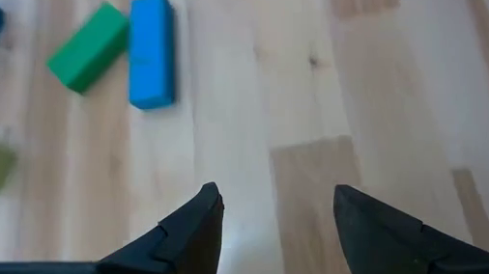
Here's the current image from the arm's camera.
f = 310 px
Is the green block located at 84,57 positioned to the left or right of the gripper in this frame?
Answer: left
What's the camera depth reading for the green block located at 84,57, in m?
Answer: 0.204 m
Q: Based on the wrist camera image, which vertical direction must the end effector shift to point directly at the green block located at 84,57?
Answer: up
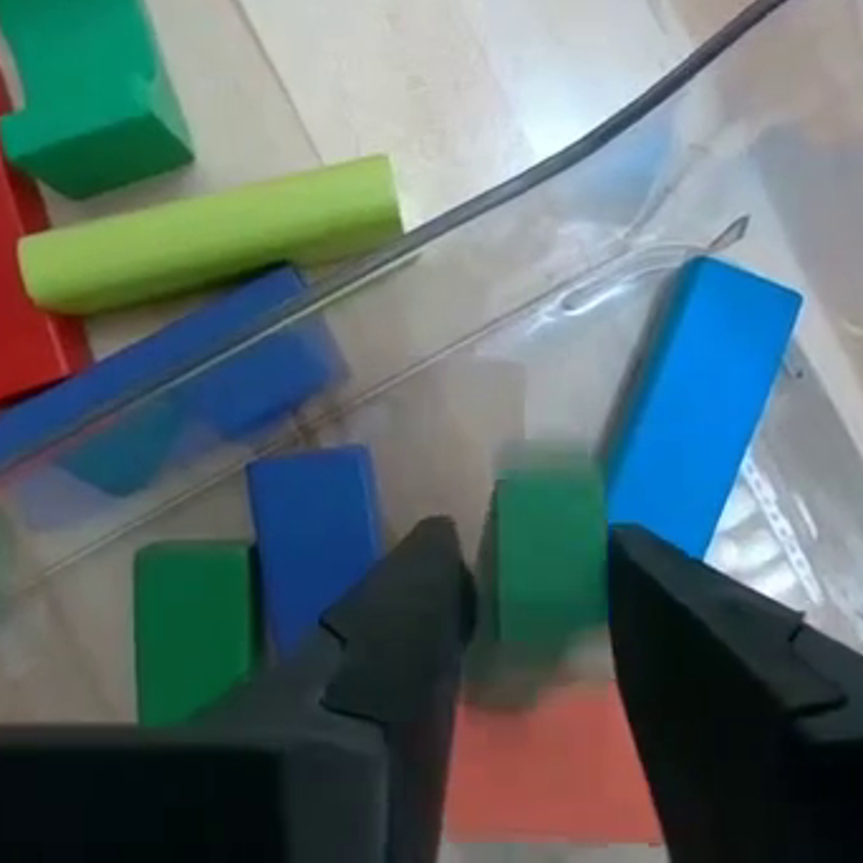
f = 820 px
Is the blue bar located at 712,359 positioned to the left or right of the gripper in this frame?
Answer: right
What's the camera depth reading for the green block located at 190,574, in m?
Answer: 0.165 m
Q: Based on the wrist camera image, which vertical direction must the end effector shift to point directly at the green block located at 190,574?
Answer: down
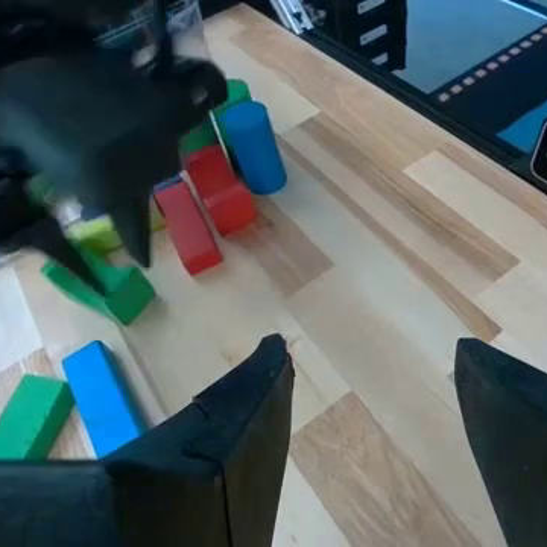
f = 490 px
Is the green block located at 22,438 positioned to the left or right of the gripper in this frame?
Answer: left
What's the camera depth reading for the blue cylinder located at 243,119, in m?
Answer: 0.320 m
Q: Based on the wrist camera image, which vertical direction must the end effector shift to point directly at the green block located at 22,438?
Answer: down
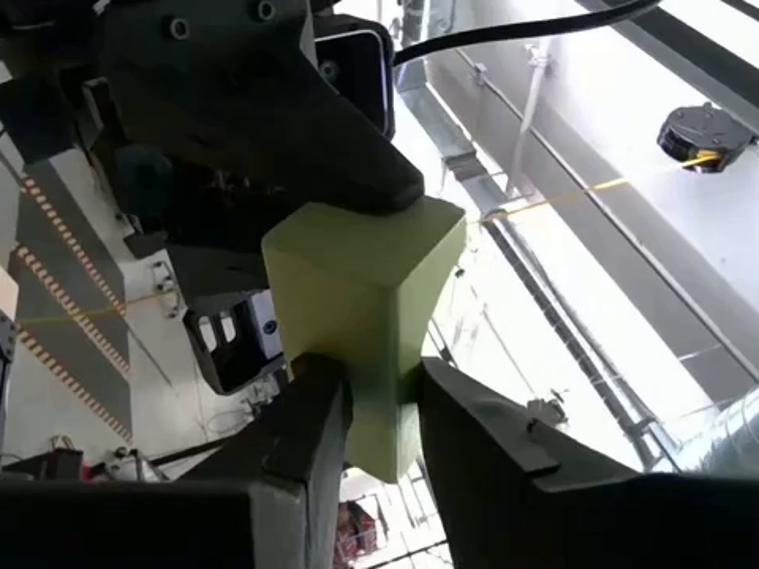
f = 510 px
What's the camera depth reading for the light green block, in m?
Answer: 0.088 m
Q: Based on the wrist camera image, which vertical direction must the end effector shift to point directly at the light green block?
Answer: up
